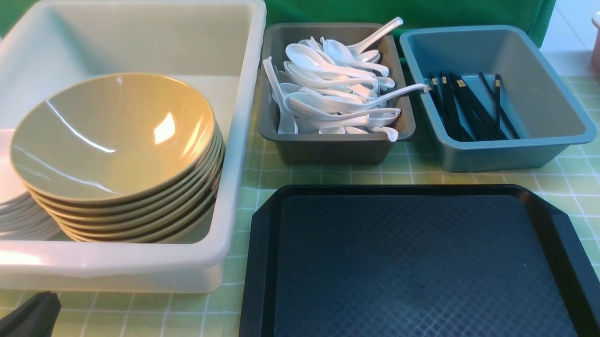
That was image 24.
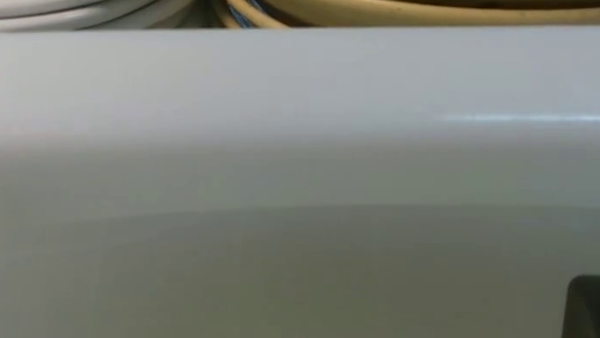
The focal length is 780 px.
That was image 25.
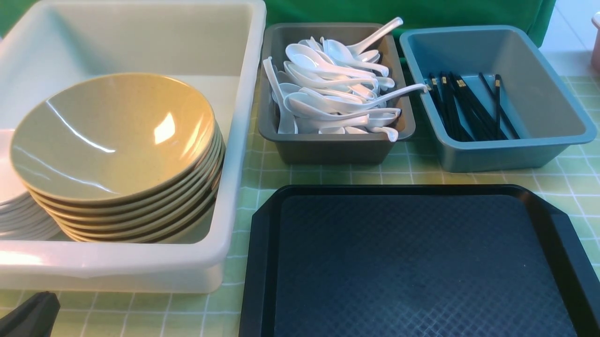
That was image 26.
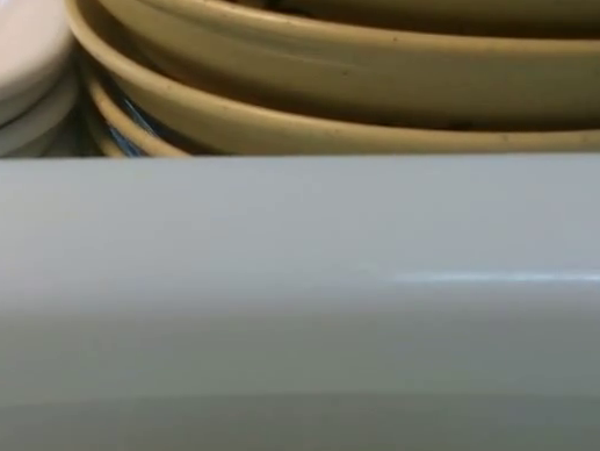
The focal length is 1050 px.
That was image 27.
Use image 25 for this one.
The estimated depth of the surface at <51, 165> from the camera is 135 millimetres.
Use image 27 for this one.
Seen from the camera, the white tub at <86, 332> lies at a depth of 132 millimetres.
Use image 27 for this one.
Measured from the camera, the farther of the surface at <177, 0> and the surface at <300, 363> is the surface at <177, 0>.
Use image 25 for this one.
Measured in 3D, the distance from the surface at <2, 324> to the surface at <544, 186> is 118 millimetres.
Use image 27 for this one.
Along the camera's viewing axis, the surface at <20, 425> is 144 millimetres out.
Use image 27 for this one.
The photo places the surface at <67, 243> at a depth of 133 millimetres.
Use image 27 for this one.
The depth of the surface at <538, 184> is 146 millimetres.
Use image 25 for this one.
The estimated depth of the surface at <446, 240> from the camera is 153 millimetres.
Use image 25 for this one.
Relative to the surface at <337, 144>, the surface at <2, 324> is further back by 43 millimetres.
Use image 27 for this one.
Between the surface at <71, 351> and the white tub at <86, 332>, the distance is 4 millimetres.
